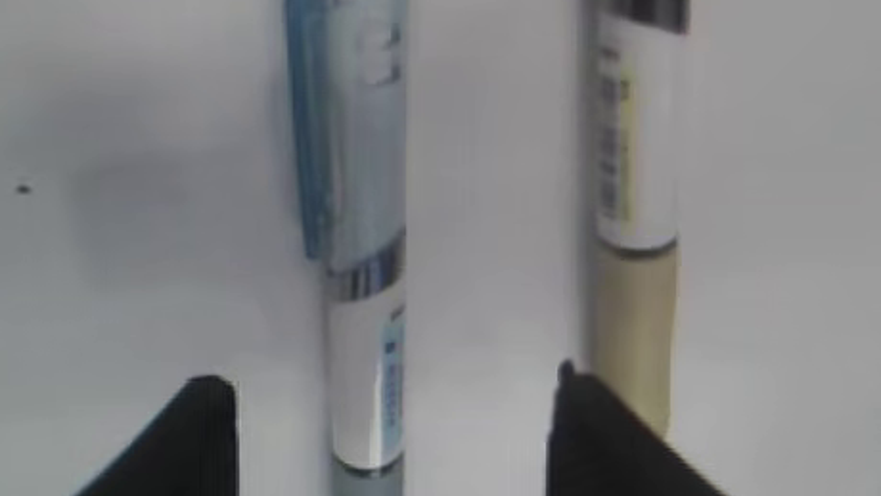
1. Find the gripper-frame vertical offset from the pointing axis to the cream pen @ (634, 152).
3.3 centimetres up.
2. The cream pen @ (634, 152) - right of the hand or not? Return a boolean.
True
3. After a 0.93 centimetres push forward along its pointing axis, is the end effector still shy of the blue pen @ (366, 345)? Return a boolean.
True
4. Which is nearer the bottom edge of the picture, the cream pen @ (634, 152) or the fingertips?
The fingertips.
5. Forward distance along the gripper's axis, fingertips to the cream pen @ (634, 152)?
1.9 centimetres forward.
